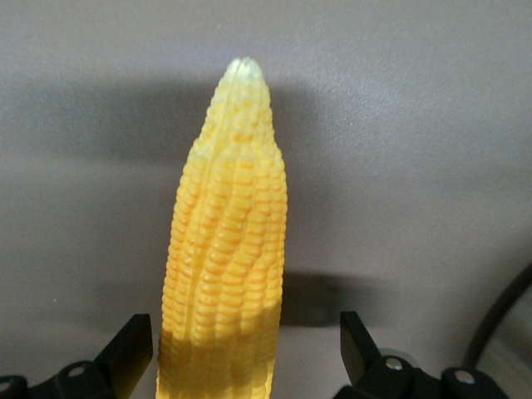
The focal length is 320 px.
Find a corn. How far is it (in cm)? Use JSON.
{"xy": [222, 291], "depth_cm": 11.0}
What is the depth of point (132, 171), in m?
0.139
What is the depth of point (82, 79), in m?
0.129
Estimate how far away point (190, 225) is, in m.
0.109
